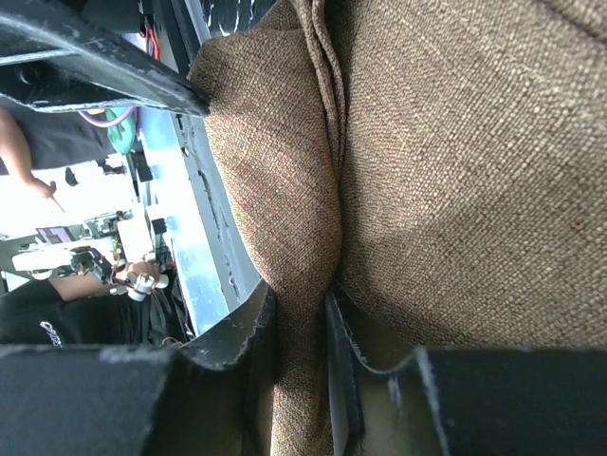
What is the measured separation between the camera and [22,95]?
0.13 m

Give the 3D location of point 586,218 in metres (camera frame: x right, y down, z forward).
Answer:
(0.048, -0.002, 0.063)

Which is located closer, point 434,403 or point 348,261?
point 434,403

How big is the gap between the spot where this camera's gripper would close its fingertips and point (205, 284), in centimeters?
32.2

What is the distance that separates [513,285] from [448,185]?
0.086ft

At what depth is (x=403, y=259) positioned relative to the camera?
10.6 cm

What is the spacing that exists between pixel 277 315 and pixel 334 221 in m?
0.04

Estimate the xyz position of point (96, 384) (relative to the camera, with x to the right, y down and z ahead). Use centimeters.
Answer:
(-1.8, 1.3, 3.2)

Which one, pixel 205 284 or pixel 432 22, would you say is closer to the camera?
pixel 432 22

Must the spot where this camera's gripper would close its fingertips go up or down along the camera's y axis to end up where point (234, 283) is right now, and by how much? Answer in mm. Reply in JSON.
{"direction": "down", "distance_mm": 22}

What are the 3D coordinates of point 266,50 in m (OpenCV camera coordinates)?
(-0.012, -0.052, 0.105)

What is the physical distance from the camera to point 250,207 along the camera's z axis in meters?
0.12

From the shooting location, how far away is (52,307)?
95.0 centimetres

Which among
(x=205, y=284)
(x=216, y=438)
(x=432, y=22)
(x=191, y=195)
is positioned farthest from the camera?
(x=205, y=284)

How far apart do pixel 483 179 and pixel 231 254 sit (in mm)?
229

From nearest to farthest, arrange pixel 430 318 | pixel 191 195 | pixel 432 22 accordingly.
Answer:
1. pixel 432 22
2. pixel 430 318
3. pixel 191 195

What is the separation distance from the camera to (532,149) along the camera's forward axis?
0.07 meters

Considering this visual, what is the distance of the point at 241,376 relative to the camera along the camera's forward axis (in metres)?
0.07

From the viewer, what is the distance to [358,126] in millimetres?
110

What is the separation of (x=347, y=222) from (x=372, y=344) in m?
0.05

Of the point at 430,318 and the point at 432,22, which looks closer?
the point at 432,22

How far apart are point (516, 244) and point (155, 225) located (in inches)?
27.99

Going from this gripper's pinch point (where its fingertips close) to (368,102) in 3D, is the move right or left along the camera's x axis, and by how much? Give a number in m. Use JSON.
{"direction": "right", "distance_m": 0.019}

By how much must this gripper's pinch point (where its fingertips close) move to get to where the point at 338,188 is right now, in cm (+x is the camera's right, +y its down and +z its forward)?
(1.2, -3.4, -2.3)

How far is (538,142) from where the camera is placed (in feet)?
0.22

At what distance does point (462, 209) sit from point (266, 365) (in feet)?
0.21

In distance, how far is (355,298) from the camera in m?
0.12
